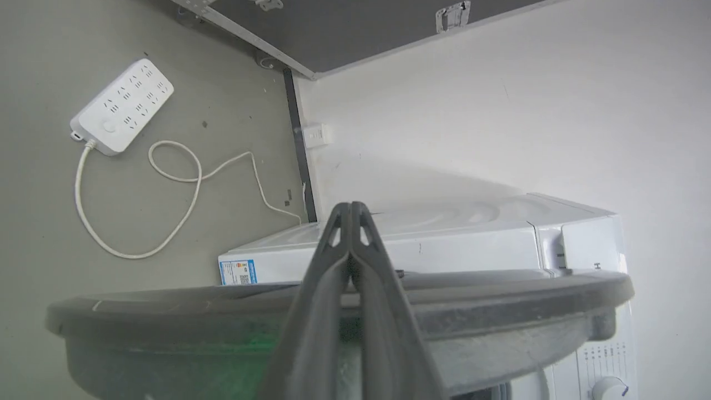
What is the depth value of the white power strip at 121,105?
[a] 10.9 inches
[b] 21.3 inches
b
I want to know how far pixel 506,163 is from the camera.
[a] 8.5 inches
[b] 18.0 inches
[c] 81.3 inches
[d] 38.2 inches
d
Work out whether pixel 294,92 or pixel 66,224 is the more distant one.
[a] pixel 66,224
[b] pixel 294,92
b
Calculate the distance from pixel 66,224 to the white power strip at 121,105.
[a] 20.0 inches
[b] 10.0 inches
b
Where along the depth axis is pixel 518,73, counting from the camera?
[a] 76.4 inches
[b] 37.6 inches
b
Please verify whether the lens is less than 60 inches from pixel 525,92.
[a] Yes
[b] No
a
